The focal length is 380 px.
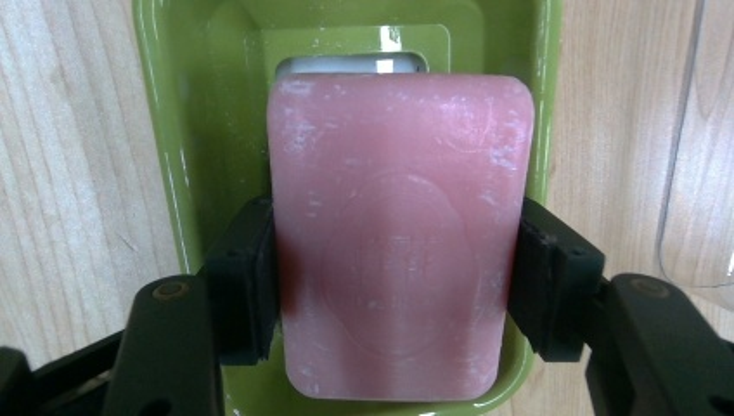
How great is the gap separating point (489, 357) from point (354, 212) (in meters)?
0.045

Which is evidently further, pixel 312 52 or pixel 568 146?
pixel 568 146

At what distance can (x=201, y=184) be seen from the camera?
0.092m

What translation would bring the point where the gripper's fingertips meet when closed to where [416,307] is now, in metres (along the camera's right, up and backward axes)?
(0.001, -0.014, 0.036)

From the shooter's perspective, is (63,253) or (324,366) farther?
(63,253)

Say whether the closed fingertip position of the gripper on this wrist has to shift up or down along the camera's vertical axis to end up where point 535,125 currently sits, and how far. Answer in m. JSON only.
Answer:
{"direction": "up", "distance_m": 0.028}

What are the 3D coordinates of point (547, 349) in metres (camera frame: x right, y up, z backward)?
(0.035, -0.027, -0.072)

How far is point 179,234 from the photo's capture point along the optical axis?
9.0cm

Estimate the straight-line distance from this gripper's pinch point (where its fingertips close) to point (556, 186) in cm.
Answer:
7.0

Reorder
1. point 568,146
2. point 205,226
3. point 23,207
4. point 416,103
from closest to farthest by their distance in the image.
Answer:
point 416,103 < point 205,226 < point 23,207 < point 568,146

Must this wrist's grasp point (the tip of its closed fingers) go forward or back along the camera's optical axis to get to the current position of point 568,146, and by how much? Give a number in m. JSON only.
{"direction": "forward", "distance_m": 0.026}

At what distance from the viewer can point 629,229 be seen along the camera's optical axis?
14.9cm

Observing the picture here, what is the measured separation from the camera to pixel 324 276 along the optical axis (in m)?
0.075

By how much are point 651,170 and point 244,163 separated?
15.0 cm

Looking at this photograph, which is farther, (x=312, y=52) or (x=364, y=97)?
(x=312, y=52)

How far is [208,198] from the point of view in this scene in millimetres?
95

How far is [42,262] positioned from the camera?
0.120m

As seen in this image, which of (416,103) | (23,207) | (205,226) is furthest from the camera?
(23,207)

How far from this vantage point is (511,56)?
9.8 centimetres

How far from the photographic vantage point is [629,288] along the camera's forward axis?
6.5 centimetres

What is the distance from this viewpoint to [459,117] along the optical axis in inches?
2.56

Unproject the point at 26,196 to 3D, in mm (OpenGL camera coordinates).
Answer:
(-104, 3, -115)

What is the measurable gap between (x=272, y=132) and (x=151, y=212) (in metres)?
0.075

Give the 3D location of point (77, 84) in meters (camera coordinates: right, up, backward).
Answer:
(-0.085, 0.036, -0.109)

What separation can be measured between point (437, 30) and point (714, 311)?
0.171m

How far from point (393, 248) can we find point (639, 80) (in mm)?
126

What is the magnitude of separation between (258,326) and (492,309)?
4.6cm
